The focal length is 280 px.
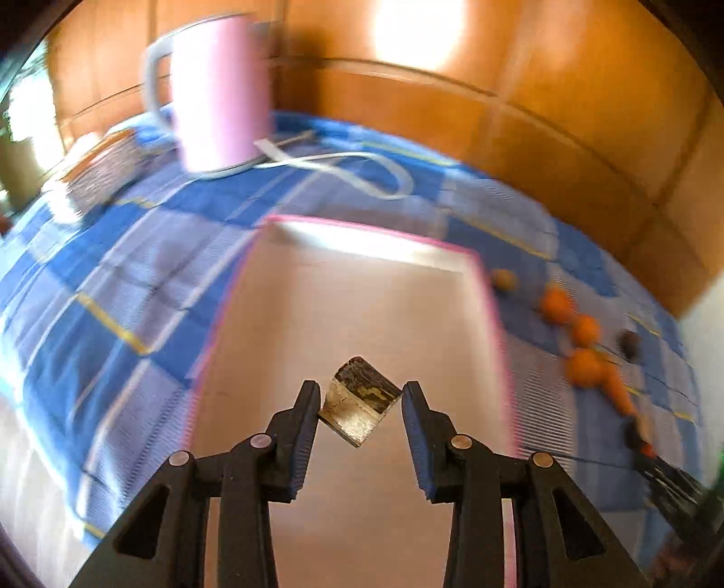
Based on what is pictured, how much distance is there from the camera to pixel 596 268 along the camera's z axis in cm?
32.1

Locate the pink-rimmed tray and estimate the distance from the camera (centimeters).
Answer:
(362, 294), 22.4 centimeters

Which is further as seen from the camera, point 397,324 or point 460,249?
point 460,249

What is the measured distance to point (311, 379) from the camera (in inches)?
6.96

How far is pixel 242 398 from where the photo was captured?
0.526 feet

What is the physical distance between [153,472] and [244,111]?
392mm

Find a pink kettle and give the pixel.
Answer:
(217,91)

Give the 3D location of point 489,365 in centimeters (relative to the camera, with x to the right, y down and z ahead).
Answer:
(9.5, 3.7, 18.6)

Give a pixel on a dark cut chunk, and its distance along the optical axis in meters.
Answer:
[362,412], 0.112 meters

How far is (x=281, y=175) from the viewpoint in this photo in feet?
1.07

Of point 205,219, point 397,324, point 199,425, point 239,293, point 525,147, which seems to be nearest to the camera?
point 199,425

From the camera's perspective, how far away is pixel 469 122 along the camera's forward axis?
343 mm

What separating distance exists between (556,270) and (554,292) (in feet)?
0.31

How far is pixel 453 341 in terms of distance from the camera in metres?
0.21

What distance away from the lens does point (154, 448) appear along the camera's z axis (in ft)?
0.43

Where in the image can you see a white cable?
(405, 182)

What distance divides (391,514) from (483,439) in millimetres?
82

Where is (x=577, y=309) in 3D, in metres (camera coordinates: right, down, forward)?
(0.278, -0.008, 0.275)

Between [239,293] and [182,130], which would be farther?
[182,130]

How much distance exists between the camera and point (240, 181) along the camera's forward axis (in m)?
0.31

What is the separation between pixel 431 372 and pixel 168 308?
21.5cm
